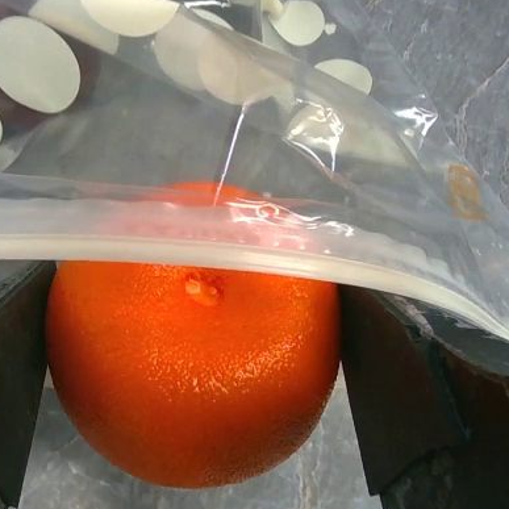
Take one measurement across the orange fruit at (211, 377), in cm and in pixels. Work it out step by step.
Physical size ≈ 6.5 cm
Endpoints: (51, 370), (333, 384)
Apparent size = √((333 - 51)² + (384 - 370)²) = 282 px
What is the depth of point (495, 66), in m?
0.261
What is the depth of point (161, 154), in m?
0.162
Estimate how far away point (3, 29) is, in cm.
14.8
